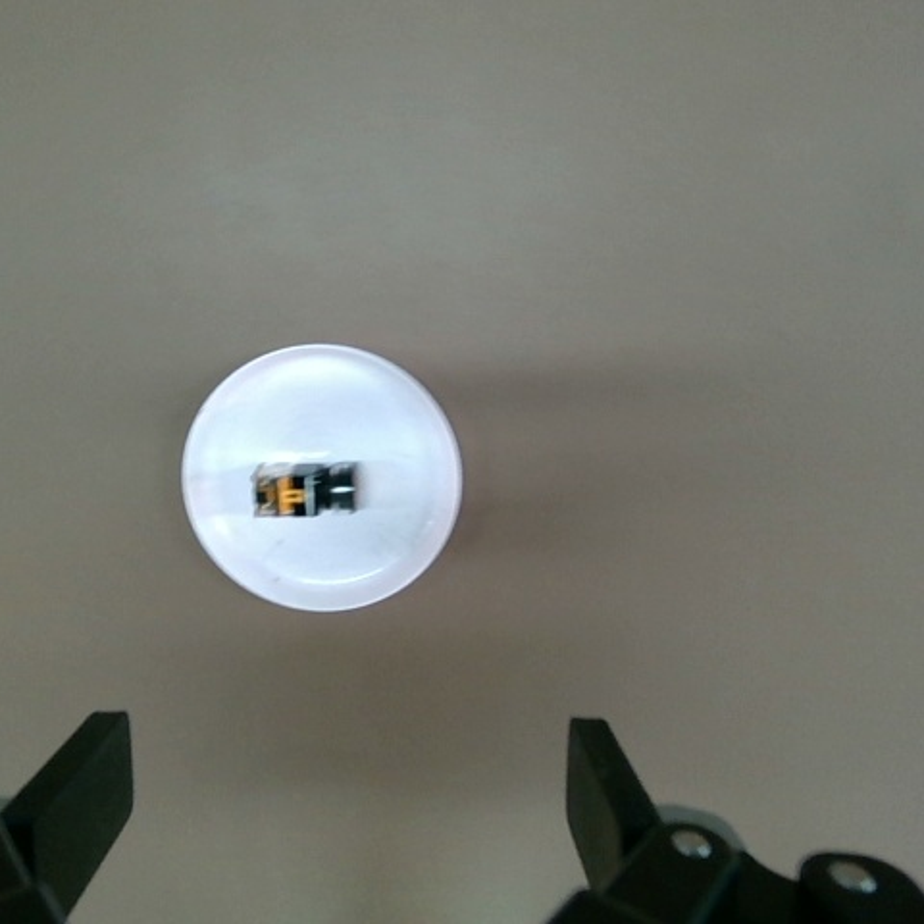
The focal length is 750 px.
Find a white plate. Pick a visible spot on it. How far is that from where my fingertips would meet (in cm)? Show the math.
Where the fingertips would meet: pixel (356, 736), depth ≈ 16.4 cm
White plate: pixel (316, 403), depth ≈ 49.8 cm
Forward = object depth - fingertip depth = 49.8 - 16.4 = 33.4 cm
Right of the fingertips ≈ -4.8 cm
Down from the fingertips ≈ -10.1 cm
Straight-line distance = √(forward² + right² + down²) = √(33.4² + (-4.8)² + (-10.1)²) = 35.2 cm
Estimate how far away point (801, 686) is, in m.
0.546
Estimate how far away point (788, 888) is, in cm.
10.1
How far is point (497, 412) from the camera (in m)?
0.503
